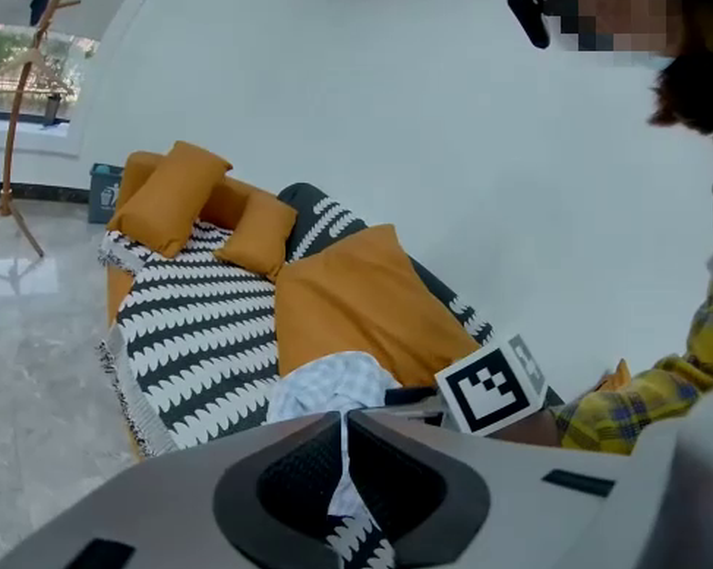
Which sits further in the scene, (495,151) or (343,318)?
(495,151)

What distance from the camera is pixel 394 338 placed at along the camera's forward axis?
0.369m

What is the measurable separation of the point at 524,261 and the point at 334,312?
20.35 inches

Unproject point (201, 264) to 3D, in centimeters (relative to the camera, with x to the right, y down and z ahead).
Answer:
(-38.2, -5.7, 47.7)

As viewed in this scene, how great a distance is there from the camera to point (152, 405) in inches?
7.95

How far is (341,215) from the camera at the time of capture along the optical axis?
2.542 feet

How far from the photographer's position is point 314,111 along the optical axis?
94.4 cm

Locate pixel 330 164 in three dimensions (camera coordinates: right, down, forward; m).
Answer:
(-0.106, -0.507, 0.873)

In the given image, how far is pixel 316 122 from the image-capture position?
3.053ft

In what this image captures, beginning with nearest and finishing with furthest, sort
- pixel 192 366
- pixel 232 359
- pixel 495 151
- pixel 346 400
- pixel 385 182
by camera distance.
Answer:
pixel 346 400 < pixel 192 366 < pixel 232 359 < pixel 495 151 < pixel 385 182

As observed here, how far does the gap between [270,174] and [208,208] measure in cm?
54.3

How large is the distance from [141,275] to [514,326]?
34.85 inches

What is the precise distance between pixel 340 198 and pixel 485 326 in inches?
26.50

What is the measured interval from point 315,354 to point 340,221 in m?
0.528

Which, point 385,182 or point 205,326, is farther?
point 385,182

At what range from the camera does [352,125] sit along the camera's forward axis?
830mm

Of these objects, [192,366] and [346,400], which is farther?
[192,366]

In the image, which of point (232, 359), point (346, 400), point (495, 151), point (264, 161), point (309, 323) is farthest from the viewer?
point (264, 161)

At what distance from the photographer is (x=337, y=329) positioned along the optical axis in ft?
1.301

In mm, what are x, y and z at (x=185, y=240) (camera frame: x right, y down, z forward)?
(-415, -115, 453)

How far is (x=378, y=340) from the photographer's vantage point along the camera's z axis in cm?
36.8

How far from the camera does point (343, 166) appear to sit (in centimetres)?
84.0

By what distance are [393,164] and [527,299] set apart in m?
0.602
